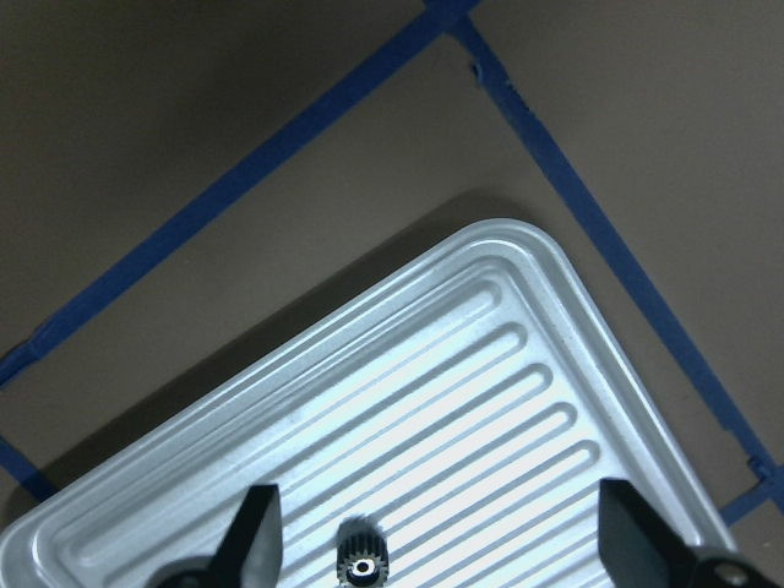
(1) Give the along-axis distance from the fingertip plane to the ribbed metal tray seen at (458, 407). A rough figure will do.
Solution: 7cm
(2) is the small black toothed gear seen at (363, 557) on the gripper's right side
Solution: nope
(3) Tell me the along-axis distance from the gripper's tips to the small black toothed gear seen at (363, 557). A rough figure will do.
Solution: 6cm
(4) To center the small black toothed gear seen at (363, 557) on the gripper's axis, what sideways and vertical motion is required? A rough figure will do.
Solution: left by 2cm and down by 5cm
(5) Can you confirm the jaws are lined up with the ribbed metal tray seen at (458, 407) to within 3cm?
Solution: yep
